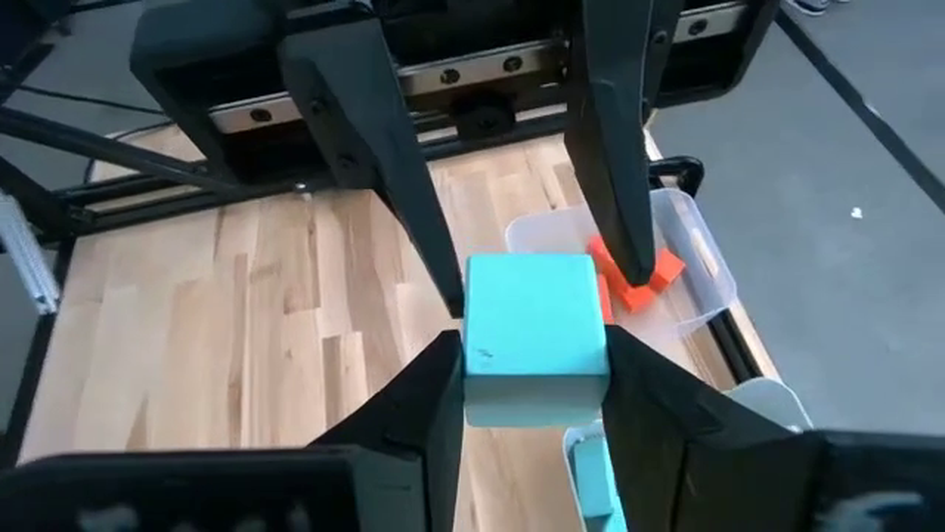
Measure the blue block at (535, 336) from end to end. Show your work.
Physical span ≈ 4.0 cm
Edge pixels: (535, 253), (535, 426)
Apparent span = 426 - 253 = 173 px
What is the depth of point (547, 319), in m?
0.103
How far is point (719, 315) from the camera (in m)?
0.498
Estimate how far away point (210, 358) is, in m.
0.523
